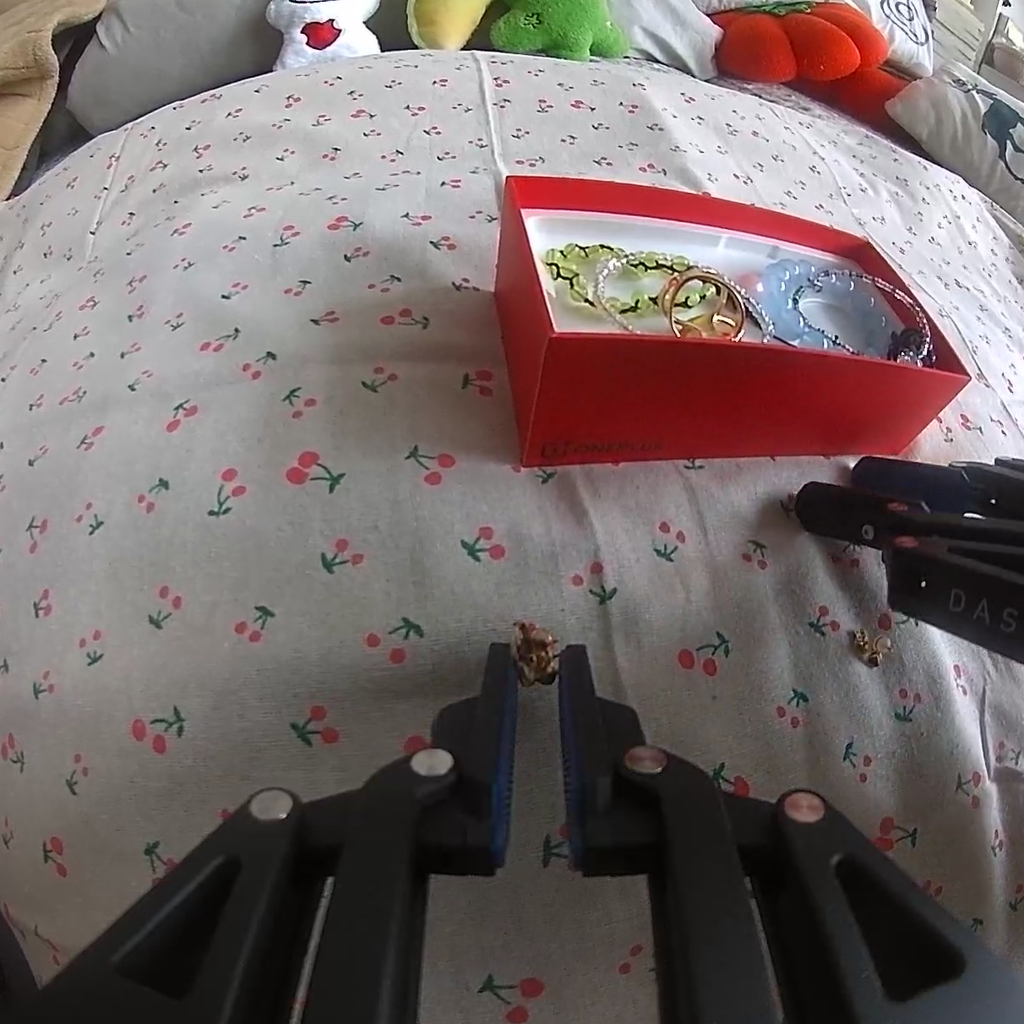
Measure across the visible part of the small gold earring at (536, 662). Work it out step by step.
True span ≈ 1.6 cm
Endpoints: (536, 624), (536, 686)
Span in pixels = 686 - 624 = 62 px
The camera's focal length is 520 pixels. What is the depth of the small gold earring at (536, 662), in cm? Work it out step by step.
Depth = focal length × true span / span in pixels = 520 × 1.6 / 62 = 13.4 cm
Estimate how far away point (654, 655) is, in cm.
13.9
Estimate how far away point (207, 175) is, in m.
0.233
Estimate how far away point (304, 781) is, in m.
0.111
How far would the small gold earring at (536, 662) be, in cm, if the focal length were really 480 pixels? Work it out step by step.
Depth = focal length × true span / span in pixels = 480 × 1.6 / 62 = 12.4 cm
